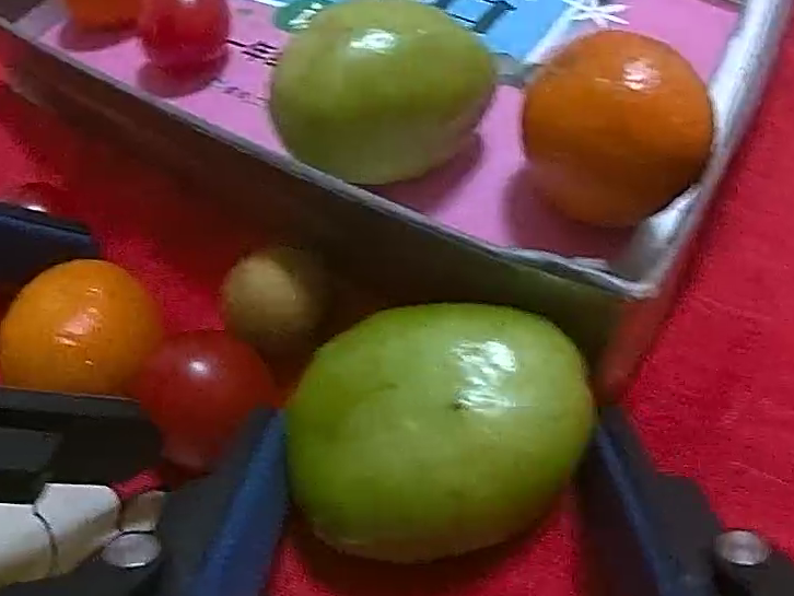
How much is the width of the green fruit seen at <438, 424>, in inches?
1.9 inches
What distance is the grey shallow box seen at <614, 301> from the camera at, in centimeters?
10.0 centimeters
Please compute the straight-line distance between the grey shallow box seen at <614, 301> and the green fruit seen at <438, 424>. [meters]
0.032 meters
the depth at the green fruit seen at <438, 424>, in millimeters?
93 millimeters
